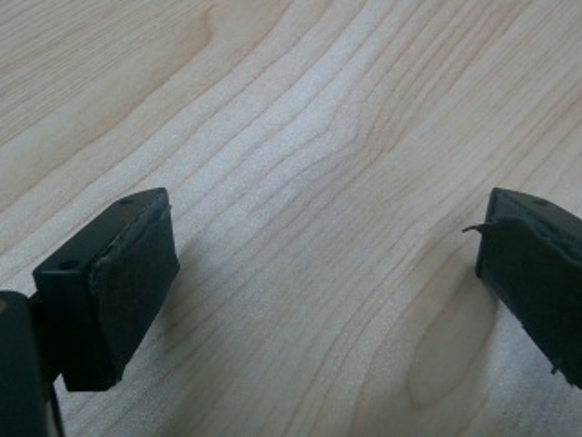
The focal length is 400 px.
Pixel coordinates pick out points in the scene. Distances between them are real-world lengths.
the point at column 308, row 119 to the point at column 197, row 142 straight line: 35 mm.
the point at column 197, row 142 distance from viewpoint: 120 mm.
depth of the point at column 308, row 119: 124 mm.
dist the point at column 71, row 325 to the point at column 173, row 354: 37 mm.
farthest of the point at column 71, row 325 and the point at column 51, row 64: The point at column 51, row 64.
